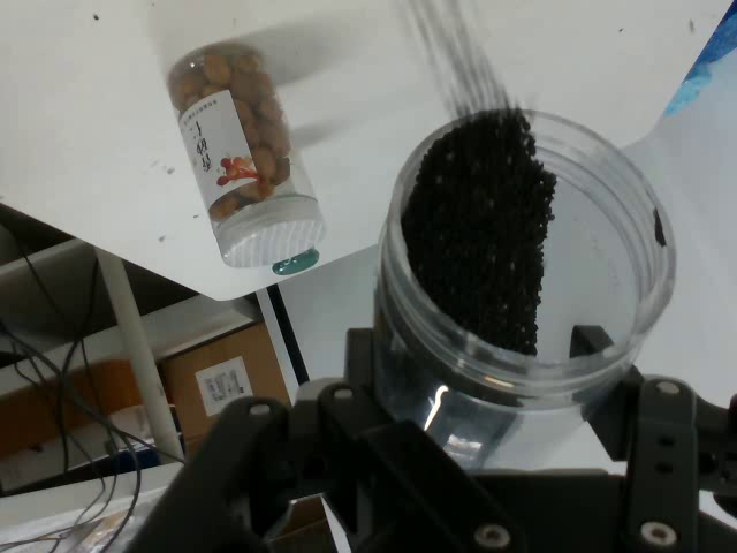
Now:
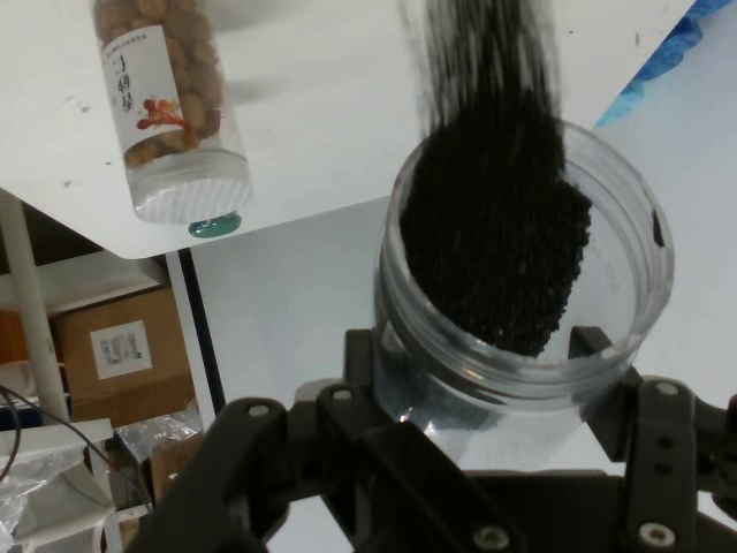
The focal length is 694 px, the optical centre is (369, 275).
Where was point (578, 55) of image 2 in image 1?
[632, 51]
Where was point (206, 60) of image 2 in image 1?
[272, 114]
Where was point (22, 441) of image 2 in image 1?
[143, 481]
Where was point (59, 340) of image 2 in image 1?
[167, 383]
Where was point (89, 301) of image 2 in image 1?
[190, 343]
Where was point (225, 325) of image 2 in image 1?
[317, 353]
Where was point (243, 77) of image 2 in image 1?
[307, 122]
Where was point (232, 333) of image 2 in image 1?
[324, 361]
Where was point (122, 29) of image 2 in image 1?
[195, 97]
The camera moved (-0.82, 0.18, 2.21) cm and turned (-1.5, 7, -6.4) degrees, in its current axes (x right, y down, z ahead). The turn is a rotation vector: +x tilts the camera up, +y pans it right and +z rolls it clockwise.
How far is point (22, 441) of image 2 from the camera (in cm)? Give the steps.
Same point in image 1: (143, 481)
Lens distortion: small
Corrected for the turn = (143, 481) rotated by (1.5, -7, 6.4) degrees = (25, 439)
Shift in x = 25 − 22 = 3 px, too small to triangulate
Estimated depth ≈ 101.6 cm
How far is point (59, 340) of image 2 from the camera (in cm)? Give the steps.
Same point in image 1: (167, 383)
Lens distortion: small
Corrected for the turn = (167, 383) rotated by (1.5, -7, 6.4) degrees = (62, 340)
Shift in x = 62 − 59 = 3 px, too small to triangulate
Estimated depth ≈ 139.7 cm
